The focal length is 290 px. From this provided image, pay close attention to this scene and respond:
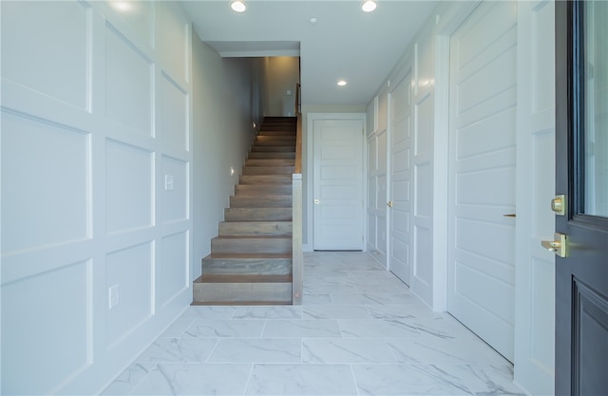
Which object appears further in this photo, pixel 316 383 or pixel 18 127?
pixel 316 383

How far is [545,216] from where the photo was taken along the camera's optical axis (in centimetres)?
130

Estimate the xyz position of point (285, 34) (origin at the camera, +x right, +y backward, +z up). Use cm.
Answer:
(-18, -280, 158)

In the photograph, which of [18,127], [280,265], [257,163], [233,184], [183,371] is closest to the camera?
[18,127]

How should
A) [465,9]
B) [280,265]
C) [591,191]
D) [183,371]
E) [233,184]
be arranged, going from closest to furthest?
[591,191] → [183,371] → [465,9] → [280,265] → [233,184]

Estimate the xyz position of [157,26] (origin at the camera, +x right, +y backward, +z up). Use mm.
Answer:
(-1032, -2031, 1209)

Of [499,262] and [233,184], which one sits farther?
[233,184]

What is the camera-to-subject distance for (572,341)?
0.86 m

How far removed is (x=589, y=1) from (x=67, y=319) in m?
2.20

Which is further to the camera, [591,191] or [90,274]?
[90,274]

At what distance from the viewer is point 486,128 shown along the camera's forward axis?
187 cm

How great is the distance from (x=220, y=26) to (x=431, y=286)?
3.00m

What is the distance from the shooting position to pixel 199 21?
8.53ft

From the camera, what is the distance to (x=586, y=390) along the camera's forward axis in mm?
789

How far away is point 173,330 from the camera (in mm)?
2123

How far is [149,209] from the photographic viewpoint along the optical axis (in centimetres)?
194

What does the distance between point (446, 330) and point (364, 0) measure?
8.37 ft

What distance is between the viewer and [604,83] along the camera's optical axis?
0.81m

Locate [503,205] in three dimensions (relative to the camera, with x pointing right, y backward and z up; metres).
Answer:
(1.20, -1.74, -0.05)

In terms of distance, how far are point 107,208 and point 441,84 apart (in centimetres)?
249

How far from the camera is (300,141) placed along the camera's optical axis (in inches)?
131

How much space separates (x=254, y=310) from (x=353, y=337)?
918 millimetres

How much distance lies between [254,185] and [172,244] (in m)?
2.07
